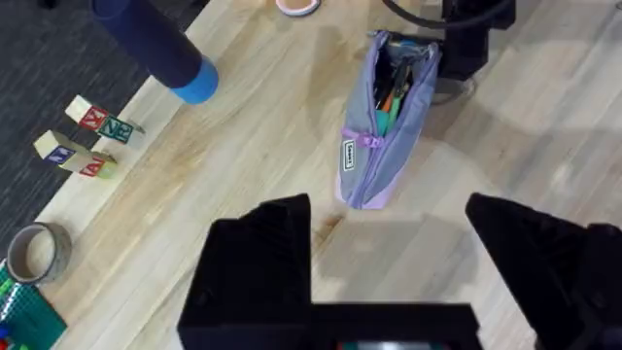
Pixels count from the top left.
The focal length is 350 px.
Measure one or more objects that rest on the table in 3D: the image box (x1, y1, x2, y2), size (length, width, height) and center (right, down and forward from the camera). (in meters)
1. gray pencil case: [336, 31, 440, 209]; [0.223, 0.090, 0.103]; [0.093, -0.067, 0.453] m

